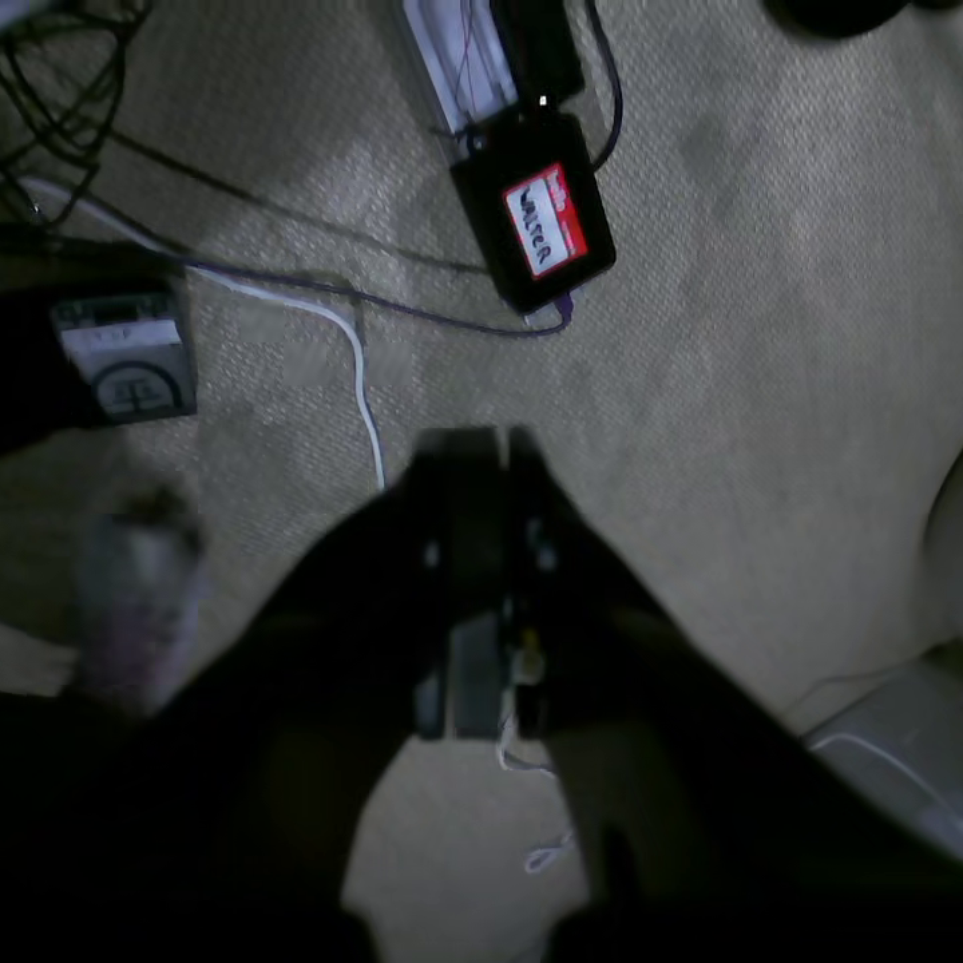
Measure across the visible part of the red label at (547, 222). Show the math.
Real span ~ 7.3 cm
Opposite edges: (530, 177), (563, 263)
Span in pixels = sqrt((563 - 530)**2 + (263 - 177)**2) = 92 px
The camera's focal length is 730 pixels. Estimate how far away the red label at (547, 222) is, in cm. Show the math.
Distance = focal length * real span / span in pixels = 730 * 7.3 / 92 = 57.9 cm
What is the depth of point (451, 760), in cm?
110.8
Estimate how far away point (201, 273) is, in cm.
60.8
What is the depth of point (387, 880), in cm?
124.3
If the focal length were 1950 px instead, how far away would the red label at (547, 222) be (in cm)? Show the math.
Distance = focal length * real span / span in pixels = 1950 * 7.3 / 92 = 154.7 cm
